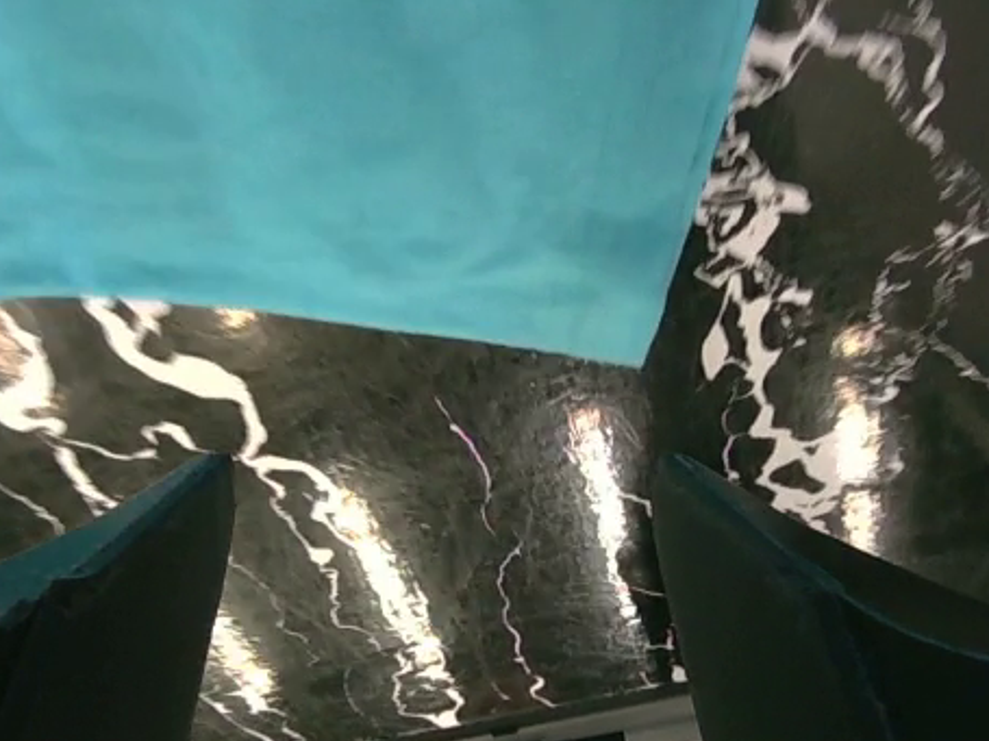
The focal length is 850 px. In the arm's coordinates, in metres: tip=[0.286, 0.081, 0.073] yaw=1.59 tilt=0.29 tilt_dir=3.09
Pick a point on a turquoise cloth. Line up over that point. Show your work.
Turquoise cloth: at (401, 83)
Where the gripper would land: (436, 308)
Offset right in the picture ≈ -0.006 m
Offset up in the picture ≈ 0.053 m
Picture right, in the arm's axes = (cos(yaw), sin(yaw)) = (cos(1.59), sin(1.59)) = (-0.019, 1.000)
Picture up, in the arm's axes = (-sin(yaw), cos(yaw)) = (-1.000, -0.019)
Move = offset right * picture right + offset up * picture up = -0.006 * (-0.019, 1.000) + 0.053 * (-1.000, -0.019) = (-0.053, -0.007) m
Target = tip + move = (0.286, 0.081) + (-0.053, -0.007) = (0.233, 0.074) m
Distance to move = sqrt((-0.053)^2 + (-0.007)^2) = 0.053 m
Lined up before moving (within 0.02 m)? 0.053 >= 0.02, so no
